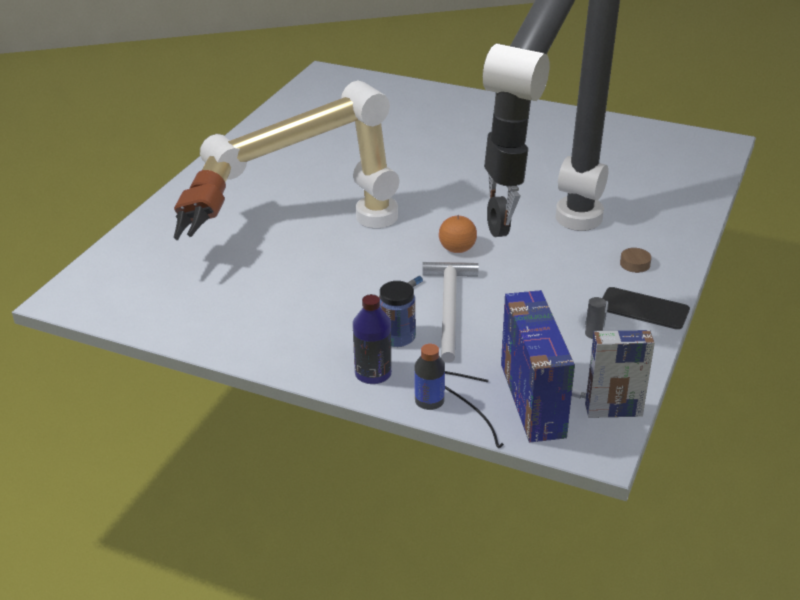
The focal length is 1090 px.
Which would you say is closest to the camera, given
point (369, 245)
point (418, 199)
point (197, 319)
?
point (197, 319)

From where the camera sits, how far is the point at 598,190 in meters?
2.237

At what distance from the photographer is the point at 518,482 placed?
2673 millimetres

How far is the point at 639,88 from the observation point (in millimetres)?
4486

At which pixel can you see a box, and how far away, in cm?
[619,373], 175.5 cm

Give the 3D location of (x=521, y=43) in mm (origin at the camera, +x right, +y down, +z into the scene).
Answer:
(193, -408, 1727)

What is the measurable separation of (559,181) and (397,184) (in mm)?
336

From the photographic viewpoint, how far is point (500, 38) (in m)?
4.927

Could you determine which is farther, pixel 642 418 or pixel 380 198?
pixel 380 198

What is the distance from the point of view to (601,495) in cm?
263.5

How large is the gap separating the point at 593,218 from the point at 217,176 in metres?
0.777

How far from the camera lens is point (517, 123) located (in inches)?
68.95

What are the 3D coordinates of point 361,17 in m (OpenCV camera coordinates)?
(-0.182, -1.334, 5.127)

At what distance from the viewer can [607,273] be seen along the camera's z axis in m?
2.153

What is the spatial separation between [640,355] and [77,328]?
40.49 inches

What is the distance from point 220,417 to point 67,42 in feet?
8.823

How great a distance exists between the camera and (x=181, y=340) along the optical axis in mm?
1992

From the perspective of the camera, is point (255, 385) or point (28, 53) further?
point (28, 53)
